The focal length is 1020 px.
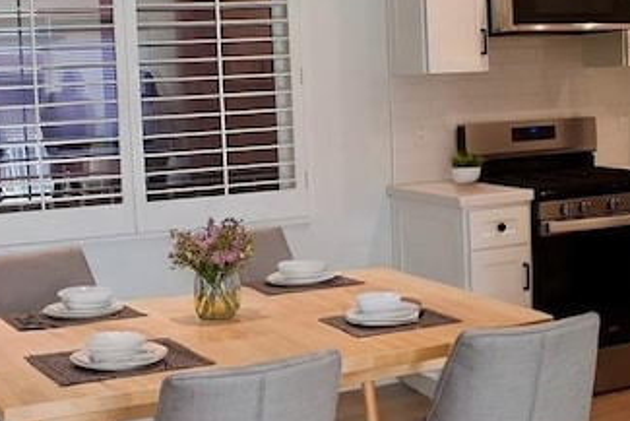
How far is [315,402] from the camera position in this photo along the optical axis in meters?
2.08

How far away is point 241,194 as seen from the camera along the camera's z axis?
4.61 metres

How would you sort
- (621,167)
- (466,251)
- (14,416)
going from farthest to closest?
(621,167) > (466,251) > (14,416)

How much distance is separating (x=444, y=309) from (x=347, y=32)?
217 centimetres

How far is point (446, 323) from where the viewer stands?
9.12 ft

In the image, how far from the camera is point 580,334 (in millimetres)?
2356

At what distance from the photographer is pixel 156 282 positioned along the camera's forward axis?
455 centimetres

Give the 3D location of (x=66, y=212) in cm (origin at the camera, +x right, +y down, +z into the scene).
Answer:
(-105, 1, 428)

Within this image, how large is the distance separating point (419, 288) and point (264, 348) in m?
0.85

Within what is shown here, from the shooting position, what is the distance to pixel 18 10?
4121mm

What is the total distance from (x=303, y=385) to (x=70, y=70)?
8.54ft

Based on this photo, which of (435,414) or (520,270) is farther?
(520,270)

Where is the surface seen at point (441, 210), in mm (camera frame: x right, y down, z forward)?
(569, -2, 4622)

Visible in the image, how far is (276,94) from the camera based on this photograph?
183 inches

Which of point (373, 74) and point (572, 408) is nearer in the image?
point (572, 408)

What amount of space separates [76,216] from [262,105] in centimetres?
98

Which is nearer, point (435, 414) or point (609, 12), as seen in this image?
point (435, 414)

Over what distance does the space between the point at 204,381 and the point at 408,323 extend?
0.96m

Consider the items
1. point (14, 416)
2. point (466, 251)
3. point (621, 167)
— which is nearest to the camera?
point (14, 416)

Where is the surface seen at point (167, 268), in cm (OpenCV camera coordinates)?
(-66, 26, 455)

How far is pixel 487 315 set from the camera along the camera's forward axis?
288 centimetres

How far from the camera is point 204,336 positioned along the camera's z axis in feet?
9.00

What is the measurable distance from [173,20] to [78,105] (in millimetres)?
560
